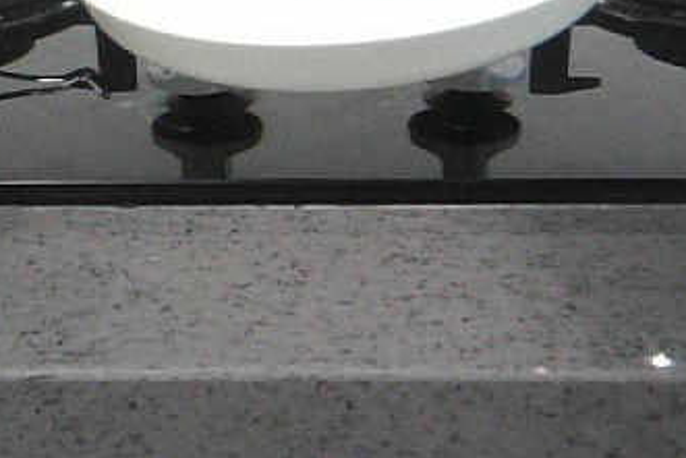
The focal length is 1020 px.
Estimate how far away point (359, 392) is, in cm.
23.2
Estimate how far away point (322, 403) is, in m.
0.234
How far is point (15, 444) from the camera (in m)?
0.240
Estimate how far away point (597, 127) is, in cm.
49.1
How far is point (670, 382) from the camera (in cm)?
23.0
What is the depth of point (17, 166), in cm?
86.4
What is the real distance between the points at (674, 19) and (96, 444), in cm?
33.8
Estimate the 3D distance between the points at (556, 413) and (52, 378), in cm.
11.5
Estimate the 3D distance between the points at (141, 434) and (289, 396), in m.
0.036
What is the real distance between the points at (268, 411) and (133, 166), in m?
0.654
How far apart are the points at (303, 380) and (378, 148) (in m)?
0.633
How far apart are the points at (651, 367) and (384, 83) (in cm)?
9.7
